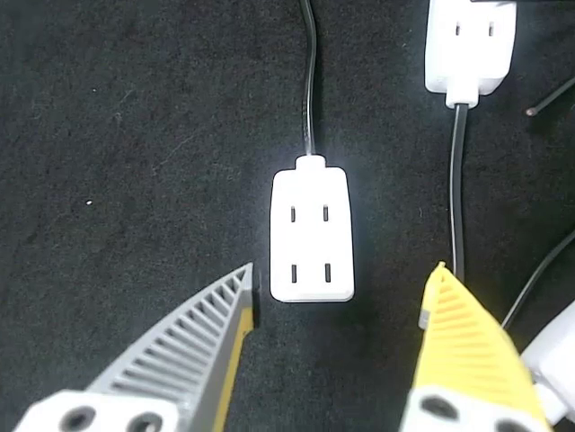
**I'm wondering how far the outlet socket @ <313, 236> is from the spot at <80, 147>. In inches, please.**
My estimate is 4.5 in.

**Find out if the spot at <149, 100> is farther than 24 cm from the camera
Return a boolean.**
false

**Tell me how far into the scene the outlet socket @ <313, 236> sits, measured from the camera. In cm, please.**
I'd estimate 14.4 cm.

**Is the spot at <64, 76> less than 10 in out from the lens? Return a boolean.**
true

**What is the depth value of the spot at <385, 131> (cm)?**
It's roughly 16.8 cm from the lens.

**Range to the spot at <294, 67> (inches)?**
It's roughly 7.0 in from the lens.

